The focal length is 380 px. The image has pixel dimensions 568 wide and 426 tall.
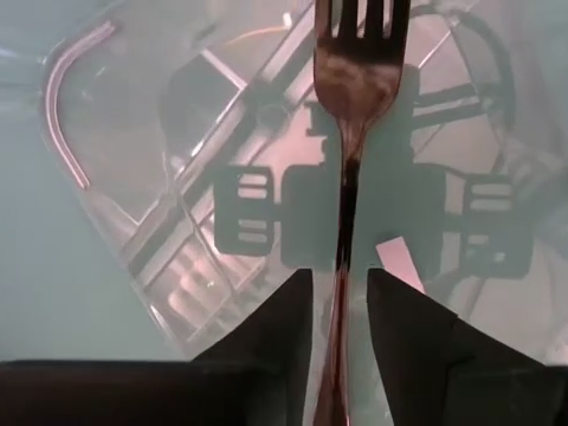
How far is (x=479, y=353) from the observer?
0.06 meters

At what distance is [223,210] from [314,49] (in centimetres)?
5.9

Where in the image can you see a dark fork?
[359,71]

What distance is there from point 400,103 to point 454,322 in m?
0.07

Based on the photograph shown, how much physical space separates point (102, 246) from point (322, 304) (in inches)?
3.22

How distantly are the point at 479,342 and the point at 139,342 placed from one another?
124 mm

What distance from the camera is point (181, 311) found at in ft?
0.46

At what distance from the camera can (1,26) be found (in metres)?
0.13

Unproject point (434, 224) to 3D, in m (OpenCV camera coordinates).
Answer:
(0.048, 0.004, 0.118)

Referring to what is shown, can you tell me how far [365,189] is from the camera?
120mm

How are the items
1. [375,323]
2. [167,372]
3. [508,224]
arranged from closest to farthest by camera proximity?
[167,372], [375,323], [508,224]

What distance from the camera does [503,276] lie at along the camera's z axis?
0.12m

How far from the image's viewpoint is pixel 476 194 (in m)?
0.11

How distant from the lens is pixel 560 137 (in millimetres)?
107

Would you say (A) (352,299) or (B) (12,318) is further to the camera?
(B) (12,318)

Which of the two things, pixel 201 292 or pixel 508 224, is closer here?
pixel 508 224

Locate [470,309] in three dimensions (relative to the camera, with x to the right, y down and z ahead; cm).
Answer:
(6.1, 3.1, 12.1)

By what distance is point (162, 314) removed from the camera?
14.2cm
